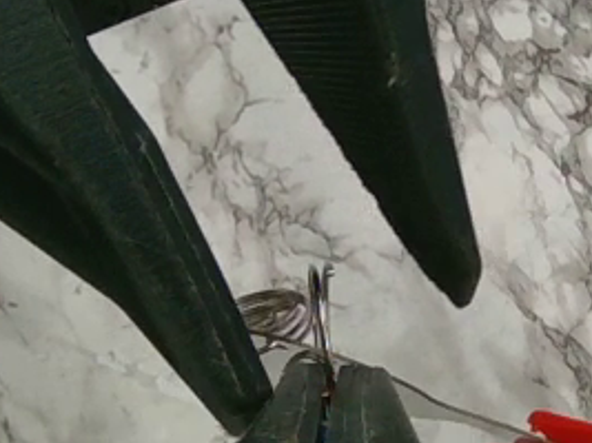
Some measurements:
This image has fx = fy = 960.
What's the z-distance of point 535,373 from the camera? Use a full sentence. The distance between the lens and point 535,373 is 0.416 meters.
Is point 391,280 less than 0.19 meters from the camera? Reply YES or NO. NO
Can you measure point 373,417 to point 380,98? Use a full sentence. From point 373,417 to point 380,98 it is 0.047 meters.
Please report the distance between the lens and point 340,96. Use a full sentence. Point 340,96 appears at a camera distance of 0.151 meters.
How far is point 535,373 from point 391,280? Use a full sentence. The distance separating point 535,373 and point 391,280 is roughly 0.077 meters.
In the actual world, point 340,96 is how far from point 433,295? Use a full sentence. The straight-line distance between point 340,96 and point 433,295 is 0.292 meters.
